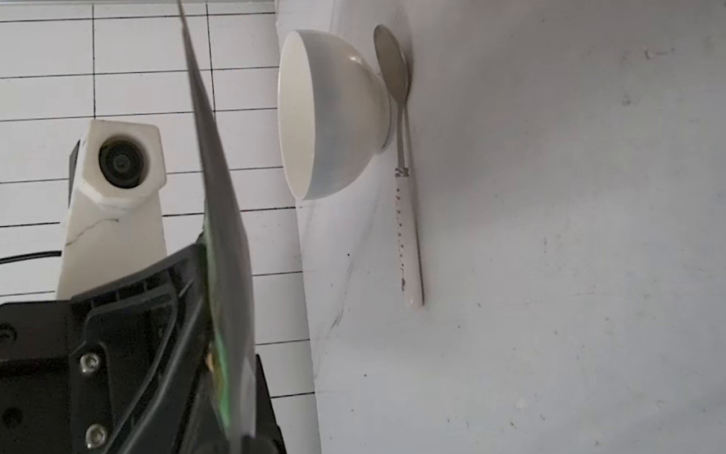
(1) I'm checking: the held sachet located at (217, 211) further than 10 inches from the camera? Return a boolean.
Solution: false
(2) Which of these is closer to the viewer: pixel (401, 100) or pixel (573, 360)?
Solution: pixel (573, 360)
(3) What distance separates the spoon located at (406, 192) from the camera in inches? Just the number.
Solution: 15.1
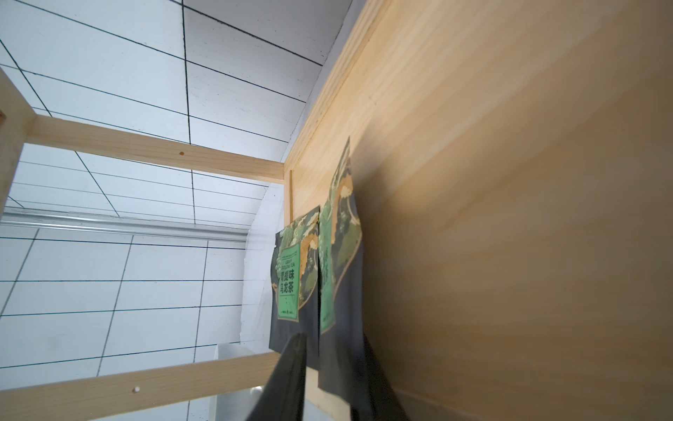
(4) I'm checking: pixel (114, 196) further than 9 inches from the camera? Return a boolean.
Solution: true
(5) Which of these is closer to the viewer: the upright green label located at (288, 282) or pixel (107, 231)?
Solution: upright green label located at (288, 282)
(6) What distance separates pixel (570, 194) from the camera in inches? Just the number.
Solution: 1.8
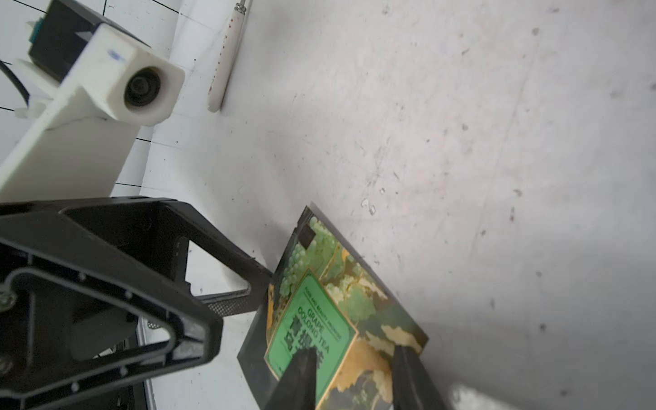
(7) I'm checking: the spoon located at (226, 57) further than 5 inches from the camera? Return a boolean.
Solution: true
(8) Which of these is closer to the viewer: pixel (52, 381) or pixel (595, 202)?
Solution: pixel (595, 202)
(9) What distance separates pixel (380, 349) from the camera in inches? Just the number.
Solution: 4.1
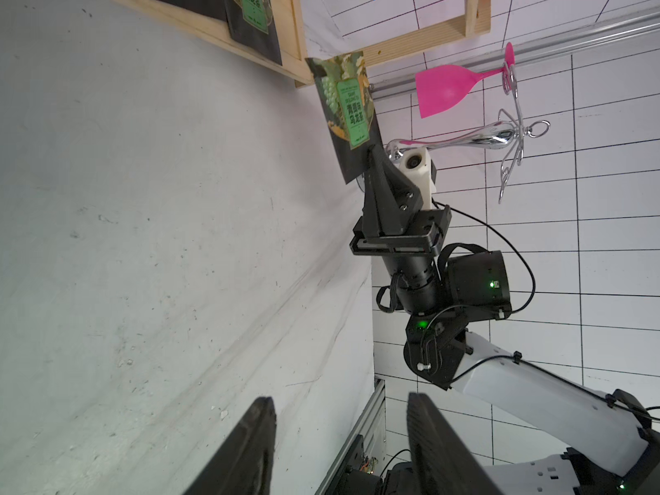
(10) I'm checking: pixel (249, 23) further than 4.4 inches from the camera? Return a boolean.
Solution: true
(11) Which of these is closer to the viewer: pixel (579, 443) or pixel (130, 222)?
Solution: pixel (130, 222)
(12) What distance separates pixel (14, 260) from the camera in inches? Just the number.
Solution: 5.3
